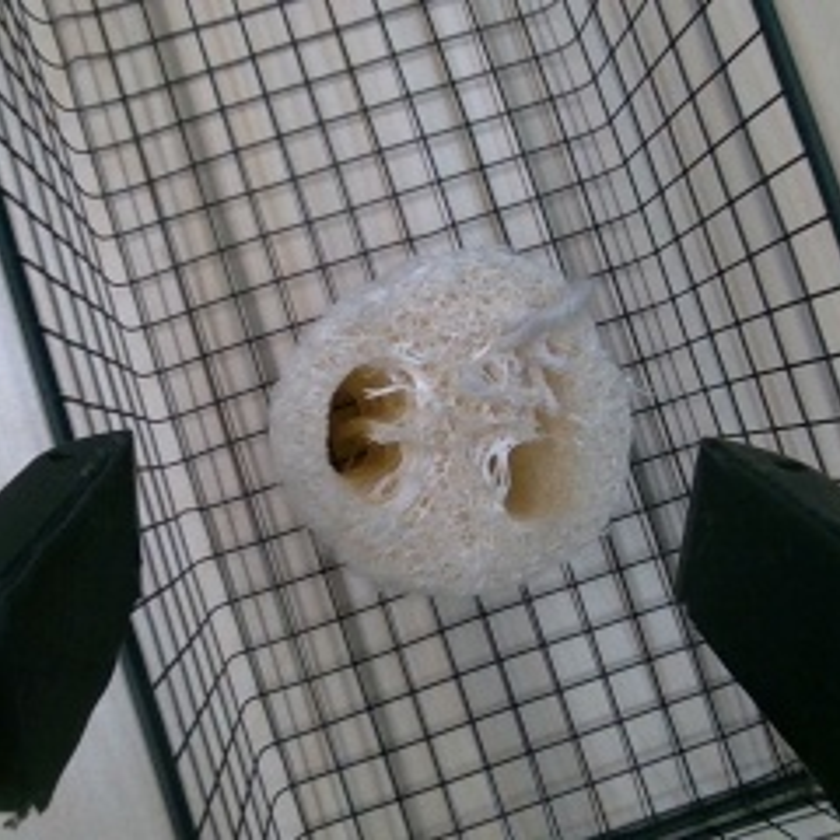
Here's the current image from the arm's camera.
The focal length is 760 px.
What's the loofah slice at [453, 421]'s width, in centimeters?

About 6.0 cm, judging by the image.

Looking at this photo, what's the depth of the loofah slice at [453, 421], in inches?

That's 5.1 in.

